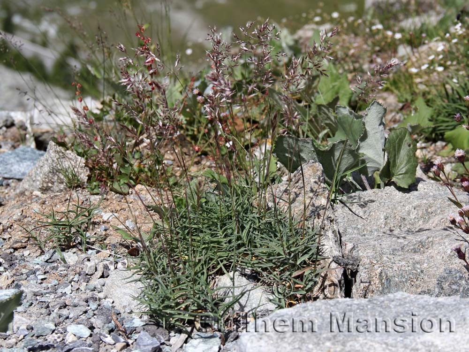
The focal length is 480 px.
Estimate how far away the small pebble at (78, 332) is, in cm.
216.4
